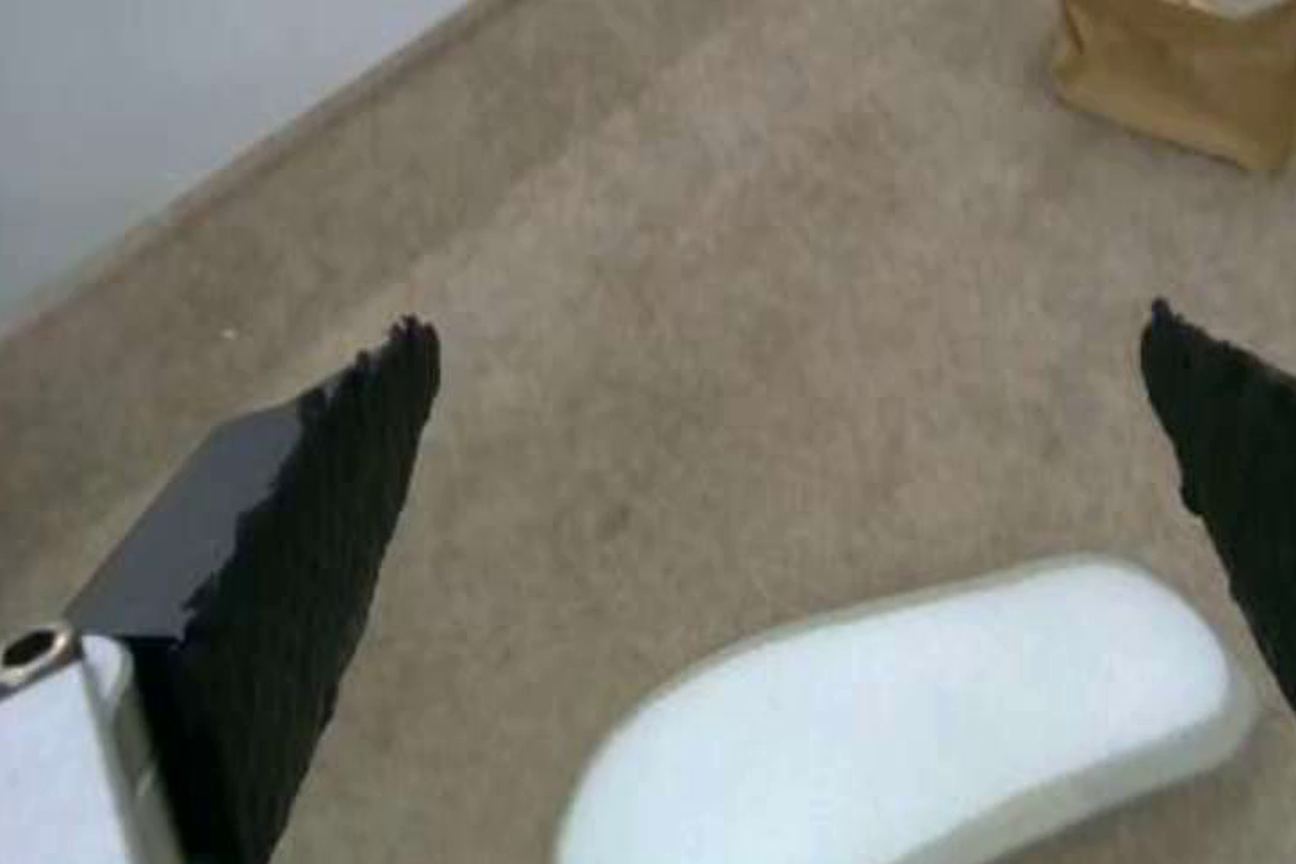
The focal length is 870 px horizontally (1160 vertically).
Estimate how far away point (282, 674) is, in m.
0.084
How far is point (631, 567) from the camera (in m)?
0.397
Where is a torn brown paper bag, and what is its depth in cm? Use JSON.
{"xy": [1238, 89], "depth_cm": 46.4}
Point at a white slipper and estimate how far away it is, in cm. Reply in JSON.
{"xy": [858, 758], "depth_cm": 30.1}
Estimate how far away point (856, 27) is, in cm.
60.1
